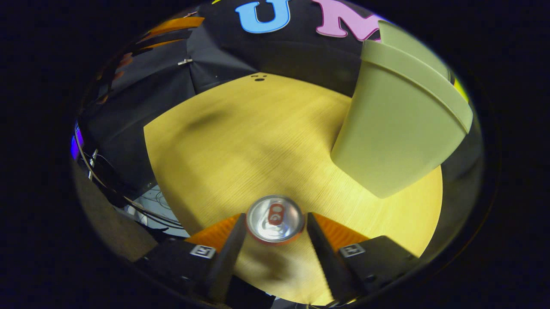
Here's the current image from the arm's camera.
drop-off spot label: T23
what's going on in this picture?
a gripper with black and orange fingers is at a can on a round-edged yellowish table, with a big pale green bin-like container off to the right.
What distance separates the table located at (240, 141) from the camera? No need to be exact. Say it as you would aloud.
twelve inches
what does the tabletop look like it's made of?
it looks like wood or a wood-look laminate.
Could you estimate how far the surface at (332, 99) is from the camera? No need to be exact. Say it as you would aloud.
eighteen inches
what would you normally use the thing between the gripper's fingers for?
it's normally used for holding a drink.
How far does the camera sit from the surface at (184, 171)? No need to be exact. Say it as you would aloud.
ten inches
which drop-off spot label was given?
T23
